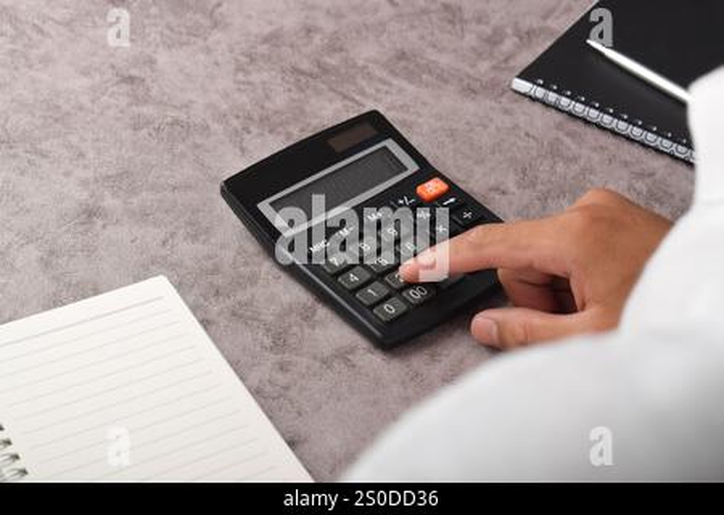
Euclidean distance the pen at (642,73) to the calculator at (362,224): 21 cm.
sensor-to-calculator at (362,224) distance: 79 cm.
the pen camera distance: 89 cm.
